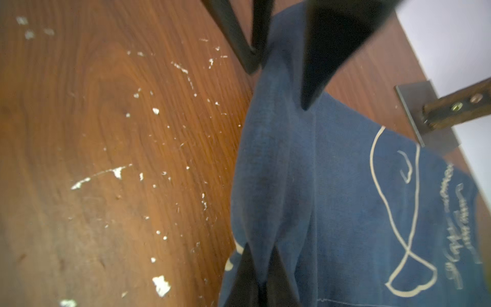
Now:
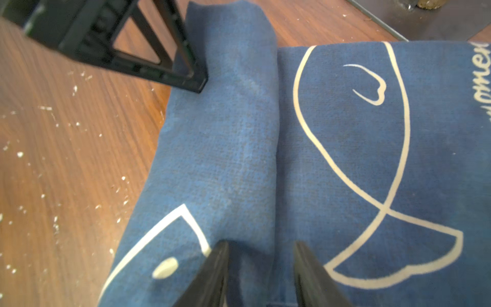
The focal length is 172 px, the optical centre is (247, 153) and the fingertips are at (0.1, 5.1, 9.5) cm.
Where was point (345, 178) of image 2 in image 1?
[395, 228]
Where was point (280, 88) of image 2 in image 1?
[358, 148]
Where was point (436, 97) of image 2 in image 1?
[428, 186]
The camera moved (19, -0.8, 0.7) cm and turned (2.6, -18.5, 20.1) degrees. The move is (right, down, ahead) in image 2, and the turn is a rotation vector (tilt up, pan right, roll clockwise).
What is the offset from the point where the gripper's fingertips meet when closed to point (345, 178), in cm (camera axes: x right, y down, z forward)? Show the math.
Same point in image 1: (395, 228)
Lens distortion: small
With the camera's turn undone = (395, 228) rotated by (-2.6, 18.5, -20.1) degrees = (575, 180)
Disparity in x = 575 - 345 = 230 px
Pixels from centre = 575 - 247 = 328 px
Depth = (focal length × move right - pixels from centre × move ahead) / disparity = (172 × 19 - 328 × 0.7) / 230 = (3268 - 229.6) / 230 = 3038.4 / 230 = 13.2 cm
Right of the camera = (x - centre x) × depth / focal length = (345 - 247) × 13.2 / 172 = 7.5 cm
Down from the camera = (y - centre y) × depth / focal length = (178 - 153) × 13.2 / 172 = 1.9 cm
From the fingertips = (right, down, depth) - fingertips = (7.5, 1.9, 13.2) - (0.1, 5.1, 9.5) = (7.4, -3.2, 3.7) cm
Between the fingers? no
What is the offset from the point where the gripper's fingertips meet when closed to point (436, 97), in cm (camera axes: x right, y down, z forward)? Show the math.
Same point in image 1: (428, 186)
Lens distortion: small
With the camera's turn undone = (428, 186) rotated by (-2.6, 18.5, -20.1) degrees = (618, 98)
Disparity in x = 618 - 436 = 182 px
Pixels from centre = 618 - 247 = 371 px
Depth = (focal length × move right - pixels from centre × move ahead) / disparity = (172 × 19 - 371 × 0.7) / 182 = (3268 - 259.7) / 182 = 3008.3 / 182 = 16.5 cm
Right of the camera ≈ 18.2 cm
Down from the camera ≈ -5.0 cm
From the fingertips = (right, down, depth) - fingertips = (18.2, -5.0, 16.5) - (0.1, 5.1, 9.5) = (18.1, -10.1, 7.0) cm
Between the fingers? no
